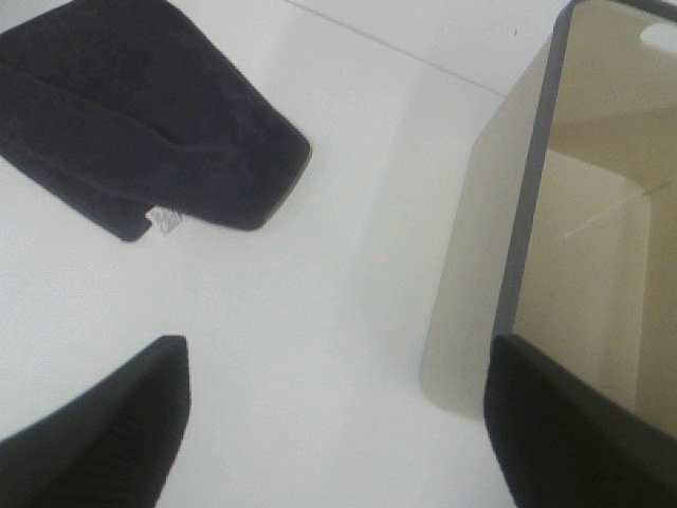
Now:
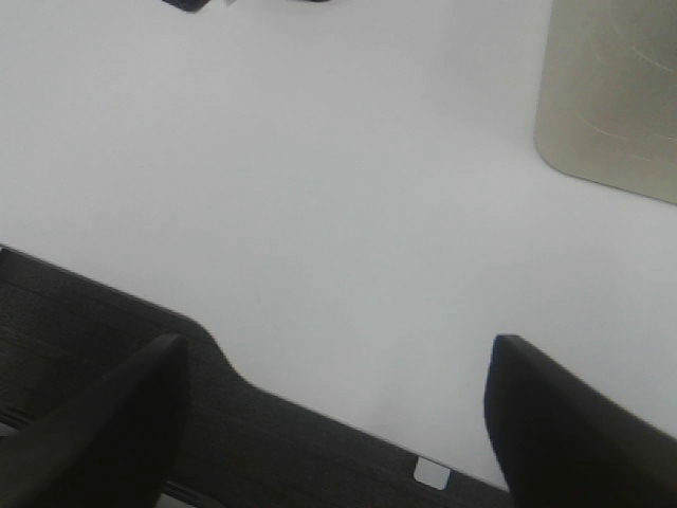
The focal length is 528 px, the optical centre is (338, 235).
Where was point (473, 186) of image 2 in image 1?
[368, 421]
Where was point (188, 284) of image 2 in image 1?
out of view
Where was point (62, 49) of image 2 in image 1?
[16, 284]
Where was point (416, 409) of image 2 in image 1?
out of view
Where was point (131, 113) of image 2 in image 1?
[77, 352]
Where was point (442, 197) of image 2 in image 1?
[342, 432]
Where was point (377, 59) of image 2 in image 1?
[298, 294]
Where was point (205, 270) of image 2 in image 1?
out of view
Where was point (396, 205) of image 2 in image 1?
[302, 441]
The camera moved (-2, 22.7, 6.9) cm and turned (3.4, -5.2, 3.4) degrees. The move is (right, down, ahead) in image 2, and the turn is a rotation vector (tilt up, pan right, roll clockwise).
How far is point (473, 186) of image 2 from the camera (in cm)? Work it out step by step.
Same point in image 1: (368, 421)
Lens distortion: small
Without the rotation = (368, 421) rotated by (-3.4, 5.2, -3.4) degrees = (430, 456)
Disparity in y = 456 - 186 = 270 px
Pixels from centre = 456 - 235 = 221 px
Depth = (focal length × move down - pixels from centre × move ahead) / disparity = (528 × 22.7 - 221 × 6.9) / 270 = (11985.6 - 1524.9) / 270 = 10460.7 / 270 = 38.7 cm
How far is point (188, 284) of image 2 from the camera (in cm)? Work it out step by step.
Same point in image 1: out of view, so can't triangulate
Estimated depth ≈ 34.9 cm
